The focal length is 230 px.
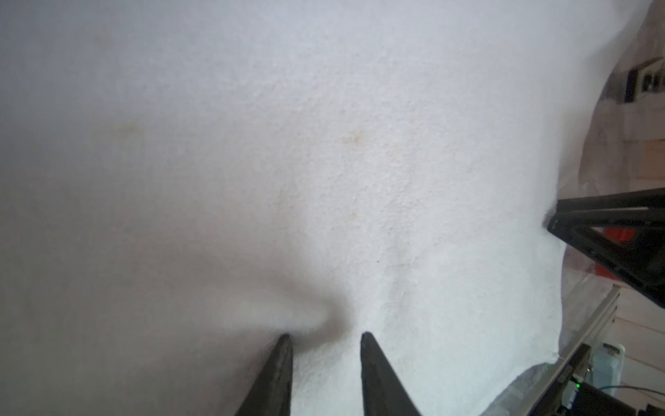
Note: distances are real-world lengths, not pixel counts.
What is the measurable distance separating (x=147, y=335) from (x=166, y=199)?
0.126 feet

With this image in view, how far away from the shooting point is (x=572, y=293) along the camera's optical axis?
0.306 meters

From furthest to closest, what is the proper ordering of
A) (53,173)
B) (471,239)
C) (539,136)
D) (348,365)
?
1. (539,136)
2. (471,239)
3. (348,365)
4. (53,173)

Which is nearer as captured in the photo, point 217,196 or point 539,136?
point 217,196

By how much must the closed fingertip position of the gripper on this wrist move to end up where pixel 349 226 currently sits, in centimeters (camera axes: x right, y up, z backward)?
(1.0, 4.6, -0.1)

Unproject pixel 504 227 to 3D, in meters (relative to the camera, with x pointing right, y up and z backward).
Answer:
(0.121, -0.009, -0.157)

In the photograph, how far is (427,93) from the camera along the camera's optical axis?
0.105 m

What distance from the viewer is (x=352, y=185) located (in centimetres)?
9.3

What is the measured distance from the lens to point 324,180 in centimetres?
8.7

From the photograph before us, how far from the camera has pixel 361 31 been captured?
0.085 metres

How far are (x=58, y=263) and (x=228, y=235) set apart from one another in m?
0.040

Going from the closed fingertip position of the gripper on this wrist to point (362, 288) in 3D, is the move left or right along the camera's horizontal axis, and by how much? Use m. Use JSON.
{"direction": "right", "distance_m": 0.017}

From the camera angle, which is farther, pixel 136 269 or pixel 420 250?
pixel 420 250

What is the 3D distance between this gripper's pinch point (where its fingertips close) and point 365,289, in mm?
28

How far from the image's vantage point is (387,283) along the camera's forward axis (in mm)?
109

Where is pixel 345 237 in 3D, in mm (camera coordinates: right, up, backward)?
(8, -9, -95)

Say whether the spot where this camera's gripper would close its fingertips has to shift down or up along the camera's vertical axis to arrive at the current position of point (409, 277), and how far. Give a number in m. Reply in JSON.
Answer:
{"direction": "up", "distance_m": 0.021}

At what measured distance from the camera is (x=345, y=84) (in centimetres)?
8.5

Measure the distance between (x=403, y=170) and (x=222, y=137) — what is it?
2.93 inches

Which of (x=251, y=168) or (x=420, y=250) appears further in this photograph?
(x=420, y=250)

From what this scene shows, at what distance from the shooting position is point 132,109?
6.2 cm

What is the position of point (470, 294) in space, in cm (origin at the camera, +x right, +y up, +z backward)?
(9.0, -4.7, -14.5)

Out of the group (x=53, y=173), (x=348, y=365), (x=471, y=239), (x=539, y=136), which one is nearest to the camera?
(x=53, y=173)

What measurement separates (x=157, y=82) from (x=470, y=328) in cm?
19.5

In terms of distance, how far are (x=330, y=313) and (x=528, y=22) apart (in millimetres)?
193

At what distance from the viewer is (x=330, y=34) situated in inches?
3.14

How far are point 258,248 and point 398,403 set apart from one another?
5.9 cm
